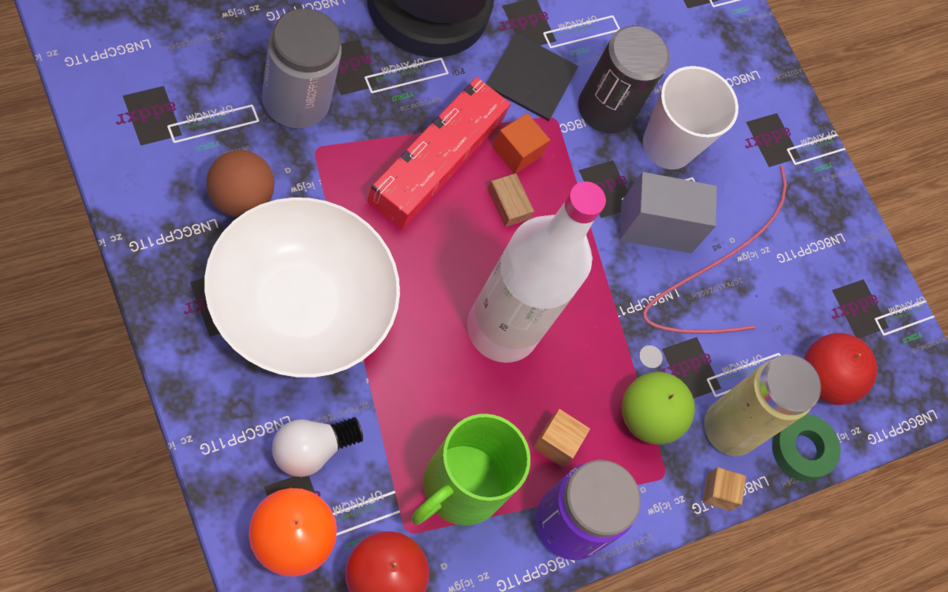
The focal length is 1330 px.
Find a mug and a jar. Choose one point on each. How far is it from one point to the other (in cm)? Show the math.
Mug: pixel (477, 468), depth ≈ 128.5 cm
Jar: pixel (763, 405), depth ≈ 122.9 cm
Offset across the image ≈ 27.3 cm
Depth offset = 128.5 − 122.9 = 5.6 cm
Total distance = √(offset across the image² + depth offset²) = √(27.3² + 5.6²) = 27.9 cm
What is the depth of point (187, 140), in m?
1.356
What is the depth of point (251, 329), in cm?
128.5
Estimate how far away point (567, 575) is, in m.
1.269
